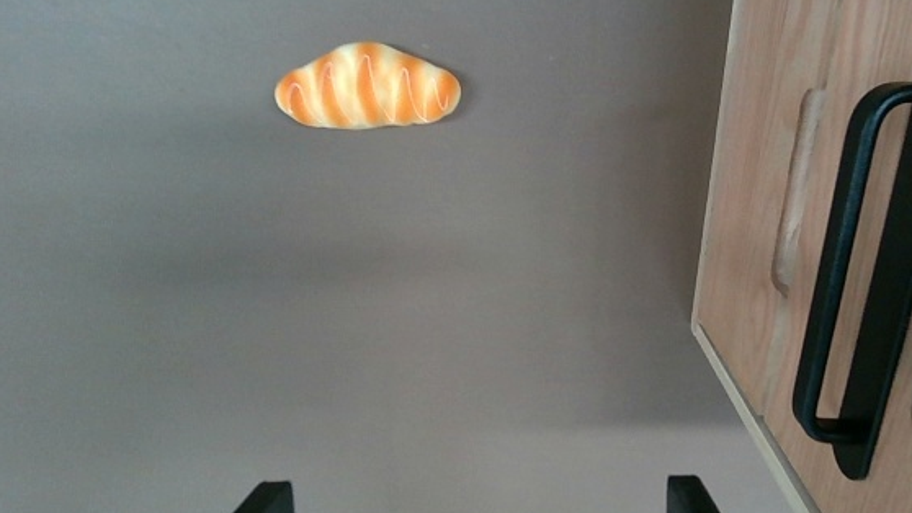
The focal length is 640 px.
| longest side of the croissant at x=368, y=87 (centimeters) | 13.5 |
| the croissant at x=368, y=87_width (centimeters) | 6.2 |
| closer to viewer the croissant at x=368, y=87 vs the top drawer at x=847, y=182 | top drawer |
